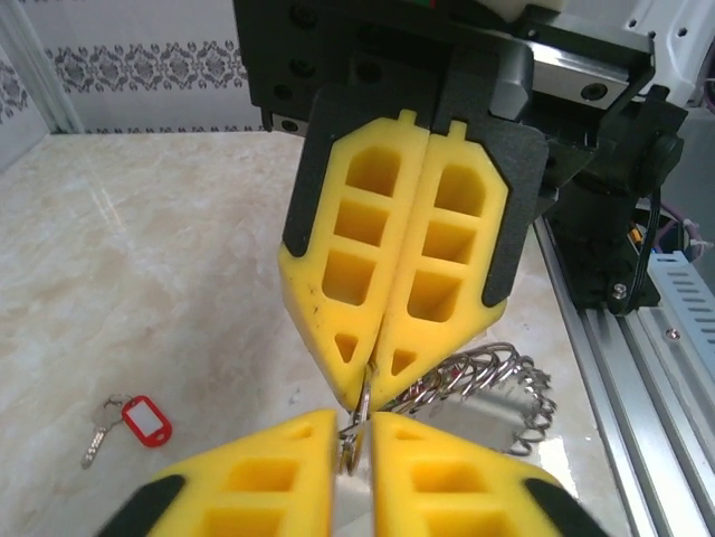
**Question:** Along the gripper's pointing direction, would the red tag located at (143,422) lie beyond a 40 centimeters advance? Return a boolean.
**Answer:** false

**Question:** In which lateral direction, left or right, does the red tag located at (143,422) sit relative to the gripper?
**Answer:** left

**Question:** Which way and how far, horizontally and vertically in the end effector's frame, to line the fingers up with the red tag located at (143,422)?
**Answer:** 15.4 centimeters left / 16.8 centimeters down

